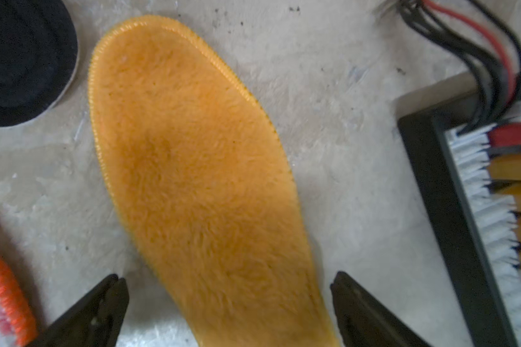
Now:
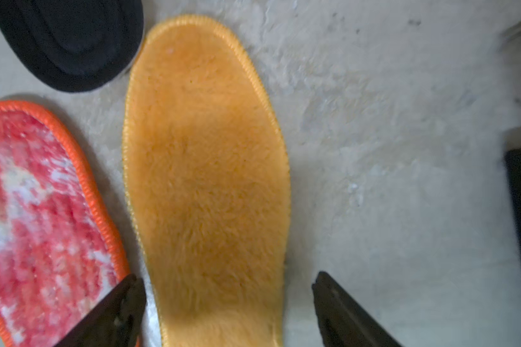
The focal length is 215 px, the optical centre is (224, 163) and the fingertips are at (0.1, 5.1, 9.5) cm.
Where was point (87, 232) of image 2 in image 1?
out of view
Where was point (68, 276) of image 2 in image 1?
out of view
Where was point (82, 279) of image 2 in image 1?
out of view
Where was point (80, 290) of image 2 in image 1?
out of view
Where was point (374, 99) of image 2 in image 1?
[267, 88]
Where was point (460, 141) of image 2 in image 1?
[355, 116]
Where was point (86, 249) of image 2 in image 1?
out of view
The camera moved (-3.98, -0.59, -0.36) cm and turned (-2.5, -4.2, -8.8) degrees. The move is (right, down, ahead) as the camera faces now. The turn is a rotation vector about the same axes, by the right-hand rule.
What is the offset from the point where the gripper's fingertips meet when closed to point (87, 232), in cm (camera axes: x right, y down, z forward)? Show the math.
In image 1: out of view, so can't triangulate
Depth ≈ 10.3 cm
Right of the camera ≈ -6.6 cm
Down from the camera ≈ 3.1 cm
From the fingertips = (right, down, depth) − fingertips = (-6.6, 3.1, 10.3) − (0.1, 5.1, 9.5) = (-6.7, -2.0, 0.8) cm
Between the fingers? no
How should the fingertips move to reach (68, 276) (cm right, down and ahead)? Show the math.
In image 1: out of view, so can't triangulate
Depth ≈ 10.5 cm
Right of the camera ≈ -7.7 cm
Down from the camera ≈ 5.2 cm
From the fingertips = (right, down, depth) − fingertips = (-7.7, 5.2, 10.5) − (0.1, 5.1, 9.5) = (-7.8, 0.1, 1.0) cm
Between the fingers? no
